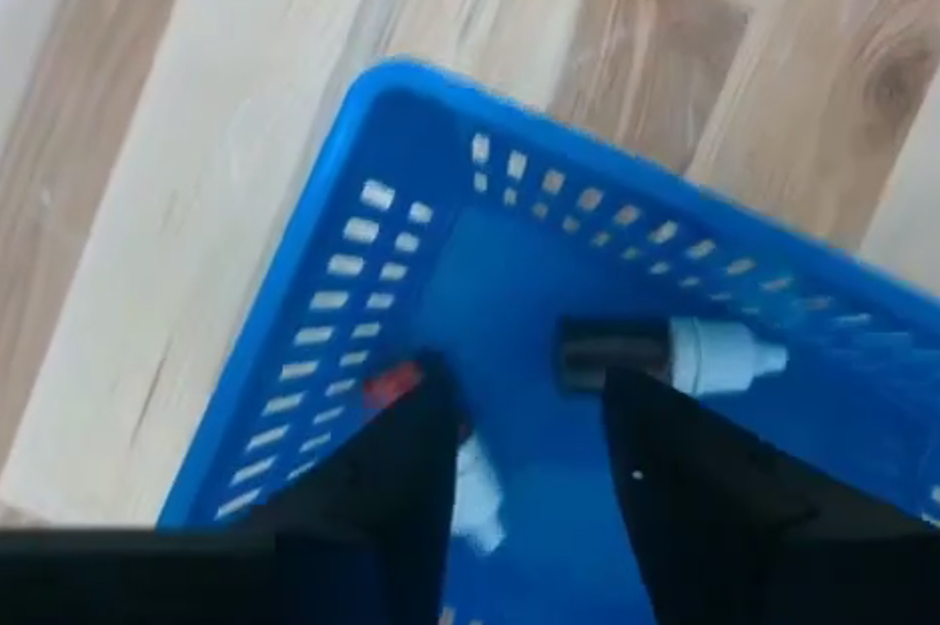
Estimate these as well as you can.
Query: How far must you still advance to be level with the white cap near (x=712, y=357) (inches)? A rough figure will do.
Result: around 1 inch
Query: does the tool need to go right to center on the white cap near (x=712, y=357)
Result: yes
